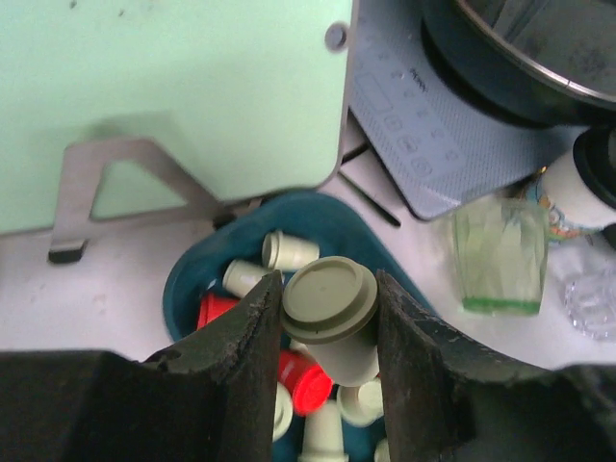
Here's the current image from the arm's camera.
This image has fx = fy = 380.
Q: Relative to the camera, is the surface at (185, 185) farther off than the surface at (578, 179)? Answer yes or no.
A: No.
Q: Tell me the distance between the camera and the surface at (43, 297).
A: Its depth is about 0.282 m.
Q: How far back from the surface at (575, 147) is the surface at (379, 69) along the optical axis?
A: My estimate is 0.058 m.
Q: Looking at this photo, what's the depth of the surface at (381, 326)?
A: 0.129 m.
